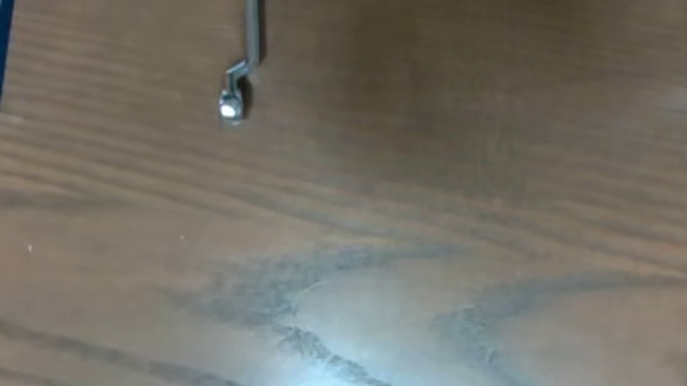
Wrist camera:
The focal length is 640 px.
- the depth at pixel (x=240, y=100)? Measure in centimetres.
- ~27.7 cm
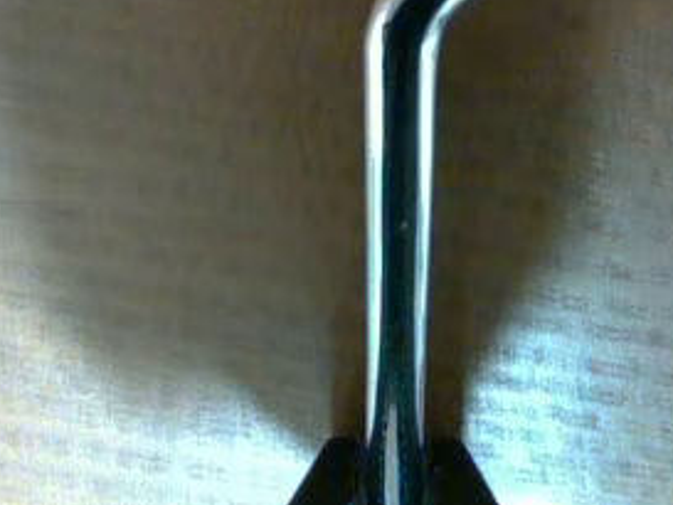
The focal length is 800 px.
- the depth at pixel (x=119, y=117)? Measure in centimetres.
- ~7.9 cm
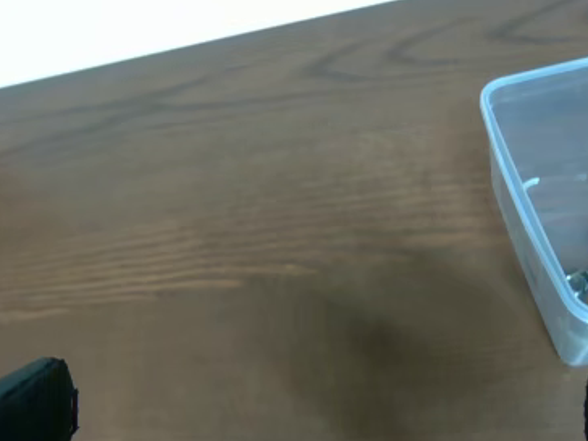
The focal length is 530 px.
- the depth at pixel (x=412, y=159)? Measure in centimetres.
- ~45.6 cm
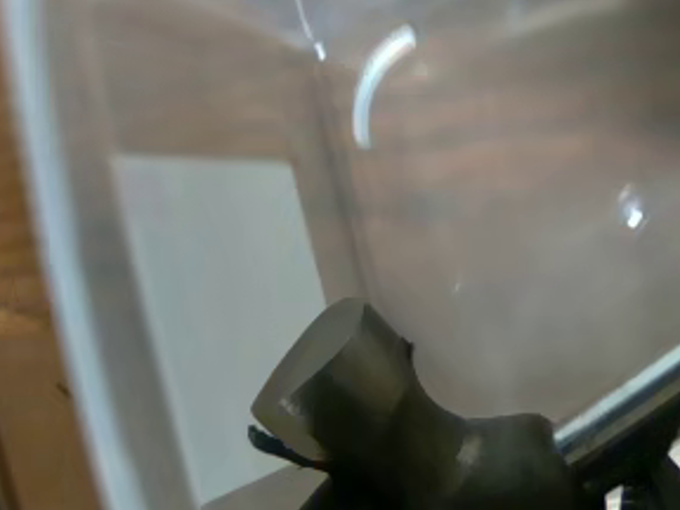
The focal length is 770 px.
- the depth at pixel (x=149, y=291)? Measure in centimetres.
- ~18.0 cm
